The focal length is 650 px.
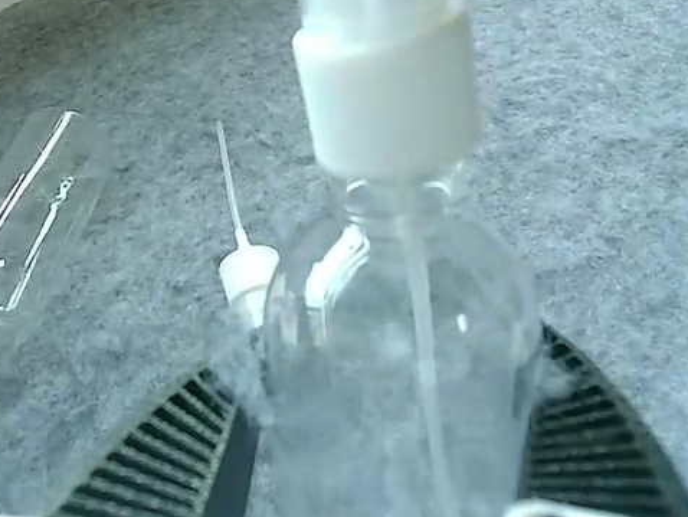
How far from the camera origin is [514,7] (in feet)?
1.153

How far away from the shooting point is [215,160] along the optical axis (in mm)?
294

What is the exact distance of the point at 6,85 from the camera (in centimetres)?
35.2

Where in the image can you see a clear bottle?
[395, 333]

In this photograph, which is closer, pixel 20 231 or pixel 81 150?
pixel 20 231

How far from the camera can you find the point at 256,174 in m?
0.285

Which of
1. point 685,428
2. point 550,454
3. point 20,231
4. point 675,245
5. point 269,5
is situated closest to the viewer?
point 550,454

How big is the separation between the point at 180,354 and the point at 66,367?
0.138 ft

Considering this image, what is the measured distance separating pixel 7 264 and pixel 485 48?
9.70 inches

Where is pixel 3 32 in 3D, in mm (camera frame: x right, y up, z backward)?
(-212, 141, -390)

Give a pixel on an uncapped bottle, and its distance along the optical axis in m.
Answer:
[15, 238], 0.275 m

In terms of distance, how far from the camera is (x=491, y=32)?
0.339 m

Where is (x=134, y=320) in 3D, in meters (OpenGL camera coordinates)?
(-0.079, -0.023, -0.241)

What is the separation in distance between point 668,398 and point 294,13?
0.276m

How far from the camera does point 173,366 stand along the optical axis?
0.743 feet

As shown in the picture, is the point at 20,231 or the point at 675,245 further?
the point at 20,231

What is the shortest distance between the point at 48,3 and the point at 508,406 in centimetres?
41.6

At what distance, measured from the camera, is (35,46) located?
0.376 meters

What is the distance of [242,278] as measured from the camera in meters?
0.224
